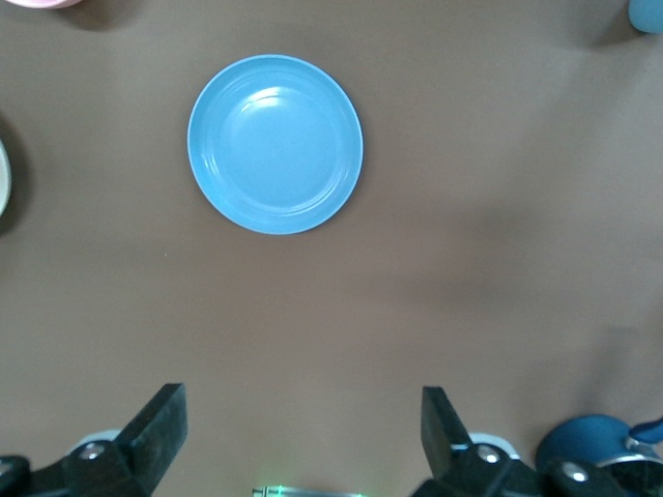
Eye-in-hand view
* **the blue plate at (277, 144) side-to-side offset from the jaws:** 2 inches left
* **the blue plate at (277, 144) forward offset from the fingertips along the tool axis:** 13 inches
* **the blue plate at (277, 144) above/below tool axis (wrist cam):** 6 inches up
